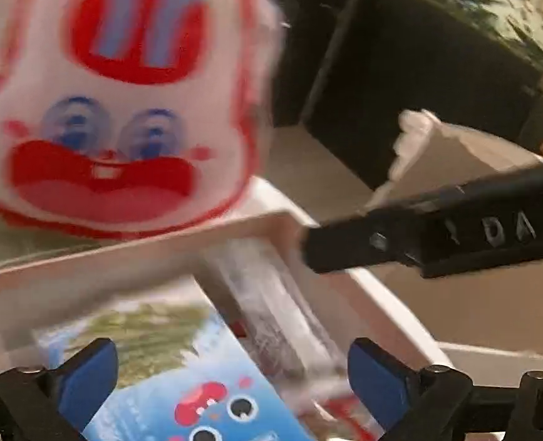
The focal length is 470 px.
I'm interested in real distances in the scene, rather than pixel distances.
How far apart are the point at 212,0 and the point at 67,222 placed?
16.7 centimetres

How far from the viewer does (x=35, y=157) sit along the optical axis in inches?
9.85

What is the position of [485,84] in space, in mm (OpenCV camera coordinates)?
(883, -556, 1737)

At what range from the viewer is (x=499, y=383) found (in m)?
0.34

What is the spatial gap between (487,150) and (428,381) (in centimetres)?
55.8

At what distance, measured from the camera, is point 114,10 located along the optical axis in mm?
228

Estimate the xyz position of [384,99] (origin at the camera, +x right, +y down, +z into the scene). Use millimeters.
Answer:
(530, -562, 2107)

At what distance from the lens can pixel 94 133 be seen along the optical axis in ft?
0.84

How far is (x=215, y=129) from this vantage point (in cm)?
29.6

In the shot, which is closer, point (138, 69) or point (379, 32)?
point (138, 69)

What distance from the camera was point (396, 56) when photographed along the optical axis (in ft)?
6.56

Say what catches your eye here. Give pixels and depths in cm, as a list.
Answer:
- seaweed packet (205,407): 19.6 cm

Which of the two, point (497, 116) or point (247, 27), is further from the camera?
point (497, 116)

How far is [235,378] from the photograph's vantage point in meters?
0.21

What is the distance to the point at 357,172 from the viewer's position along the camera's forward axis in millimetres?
2277

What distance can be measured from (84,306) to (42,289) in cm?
2.9

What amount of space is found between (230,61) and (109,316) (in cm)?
16.7

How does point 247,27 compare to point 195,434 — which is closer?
point 195,434
